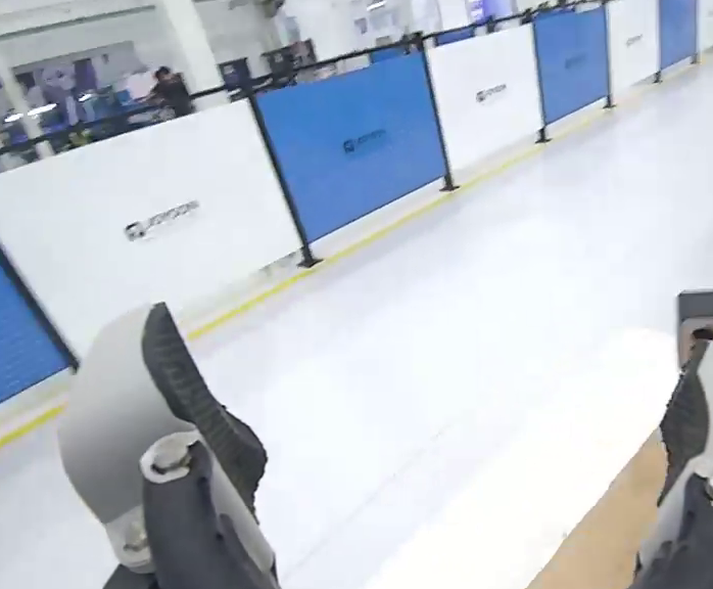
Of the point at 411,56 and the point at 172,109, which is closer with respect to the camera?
the point at 172,109

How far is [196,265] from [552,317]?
6.460 feet

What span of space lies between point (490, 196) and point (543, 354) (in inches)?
79.91

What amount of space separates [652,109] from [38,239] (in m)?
5.25

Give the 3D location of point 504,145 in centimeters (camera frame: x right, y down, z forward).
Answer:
(128.9, -131.3, 421.4)

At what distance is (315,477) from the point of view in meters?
1.62

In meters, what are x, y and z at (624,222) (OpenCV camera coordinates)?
(1.525, -0.421, 2.611)

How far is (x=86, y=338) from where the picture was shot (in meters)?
2.66

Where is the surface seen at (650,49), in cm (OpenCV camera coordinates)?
(334.8, -285.1, 521.1)

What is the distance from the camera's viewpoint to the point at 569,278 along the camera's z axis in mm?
2255

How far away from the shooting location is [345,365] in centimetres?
214.6

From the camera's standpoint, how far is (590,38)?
4.60m

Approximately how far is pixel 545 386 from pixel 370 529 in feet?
2.55

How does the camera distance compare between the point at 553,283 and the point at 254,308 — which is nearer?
the point at 553,283

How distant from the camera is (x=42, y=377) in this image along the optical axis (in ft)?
8.40

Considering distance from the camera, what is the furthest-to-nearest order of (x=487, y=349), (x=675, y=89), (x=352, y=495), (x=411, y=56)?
(x=675, y=89) → (x=411, y=56) → (x=487, y=349) → (x=352, y=495)

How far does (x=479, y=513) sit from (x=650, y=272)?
1979 millimetres

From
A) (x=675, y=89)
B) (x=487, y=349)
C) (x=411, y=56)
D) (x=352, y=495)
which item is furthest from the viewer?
(x=675, y=89)

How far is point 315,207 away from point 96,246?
126.4cm

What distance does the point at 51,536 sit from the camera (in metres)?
1.74

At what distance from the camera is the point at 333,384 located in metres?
2.05

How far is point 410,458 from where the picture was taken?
61.27 inches

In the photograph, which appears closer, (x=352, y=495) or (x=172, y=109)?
(x=352, y=495)
